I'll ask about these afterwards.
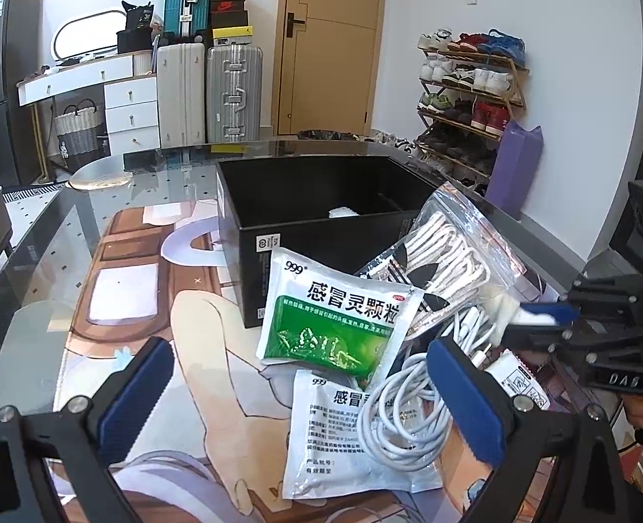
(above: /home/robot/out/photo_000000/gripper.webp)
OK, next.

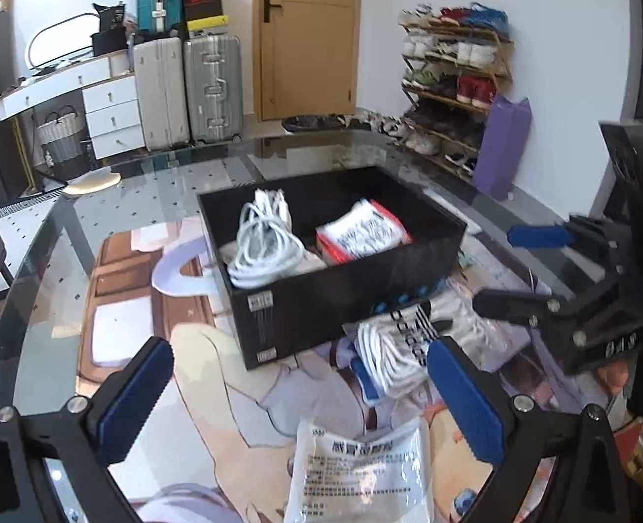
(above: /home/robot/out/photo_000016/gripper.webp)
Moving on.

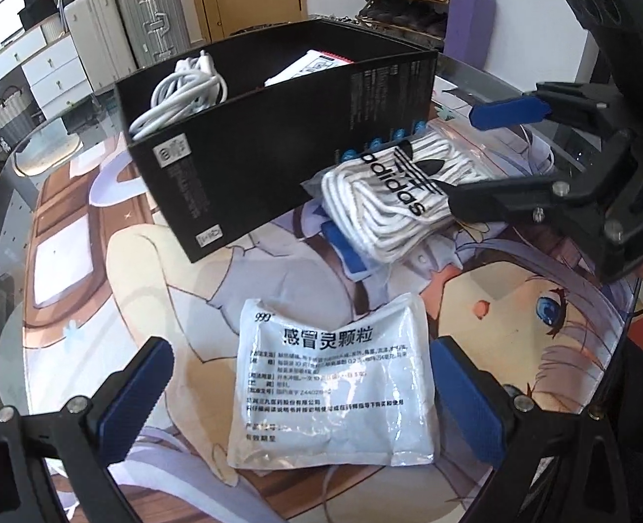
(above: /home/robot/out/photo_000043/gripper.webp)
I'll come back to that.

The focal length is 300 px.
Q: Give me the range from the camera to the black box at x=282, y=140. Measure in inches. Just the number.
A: 5.1
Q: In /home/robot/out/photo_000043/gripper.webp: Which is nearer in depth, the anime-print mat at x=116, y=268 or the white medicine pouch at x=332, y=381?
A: white medicine pouch
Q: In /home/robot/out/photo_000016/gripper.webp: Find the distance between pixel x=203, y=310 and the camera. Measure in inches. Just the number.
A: 8.9
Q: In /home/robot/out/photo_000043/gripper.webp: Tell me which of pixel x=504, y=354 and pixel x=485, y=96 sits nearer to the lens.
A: pixel x=504, y=354
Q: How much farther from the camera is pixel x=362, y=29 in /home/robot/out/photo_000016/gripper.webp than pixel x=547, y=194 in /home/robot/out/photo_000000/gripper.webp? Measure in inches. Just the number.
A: 30.7
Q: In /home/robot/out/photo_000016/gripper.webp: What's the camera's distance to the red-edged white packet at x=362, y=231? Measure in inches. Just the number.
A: 9.2
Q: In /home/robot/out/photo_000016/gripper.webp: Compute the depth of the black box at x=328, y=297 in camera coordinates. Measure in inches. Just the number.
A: 7.1
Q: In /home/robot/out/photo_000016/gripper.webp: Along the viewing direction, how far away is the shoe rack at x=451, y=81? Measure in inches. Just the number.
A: 55.7
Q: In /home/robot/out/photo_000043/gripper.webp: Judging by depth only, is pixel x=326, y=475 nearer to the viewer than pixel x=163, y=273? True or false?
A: True
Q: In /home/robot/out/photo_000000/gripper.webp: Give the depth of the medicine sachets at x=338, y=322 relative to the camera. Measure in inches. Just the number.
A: 6.1
